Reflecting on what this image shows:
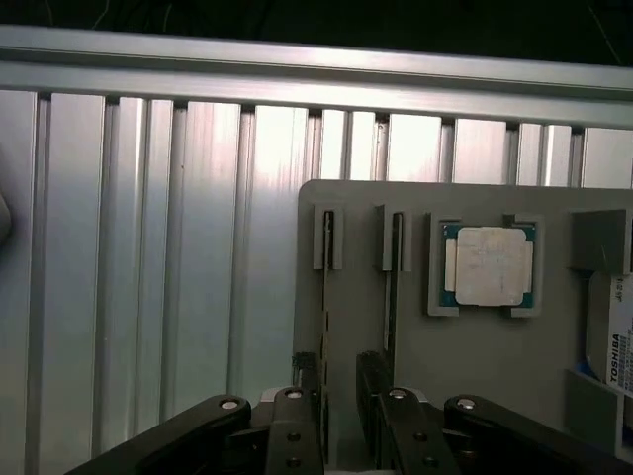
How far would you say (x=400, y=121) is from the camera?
231 millimetres

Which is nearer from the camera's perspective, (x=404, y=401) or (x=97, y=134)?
(x=404, y=401)

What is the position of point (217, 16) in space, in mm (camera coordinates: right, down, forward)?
(-268, -617, 1052)

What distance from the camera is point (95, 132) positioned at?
22.8 centimetres

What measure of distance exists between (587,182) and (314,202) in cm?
16.7

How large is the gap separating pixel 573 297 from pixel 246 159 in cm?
21.0

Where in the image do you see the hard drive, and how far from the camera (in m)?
(618, 335), 0.198 m

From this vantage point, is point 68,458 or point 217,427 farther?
point 68,458

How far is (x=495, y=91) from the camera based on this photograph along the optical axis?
0.770ft

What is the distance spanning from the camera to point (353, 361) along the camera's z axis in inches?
8.87

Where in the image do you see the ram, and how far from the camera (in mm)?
(324,296), 206 mm

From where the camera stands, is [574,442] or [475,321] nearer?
[574,442]

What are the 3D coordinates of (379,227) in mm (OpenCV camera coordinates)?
(35, -8, 216)

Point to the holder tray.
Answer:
(445, 362)

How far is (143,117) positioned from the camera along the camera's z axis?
0.751 ft

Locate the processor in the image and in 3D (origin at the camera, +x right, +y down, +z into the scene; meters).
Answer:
(489, 266), at (0.095, 0.013, 0.213)

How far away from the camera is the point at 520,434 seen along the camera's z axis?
86mm

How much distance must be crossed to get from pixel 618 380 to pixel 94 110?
32.4 cm

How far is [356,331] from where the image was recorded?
22.5 cm

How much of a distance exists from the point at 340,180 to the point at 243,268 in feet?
0.253

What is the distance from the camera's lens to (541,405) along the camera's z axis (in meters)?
0.229
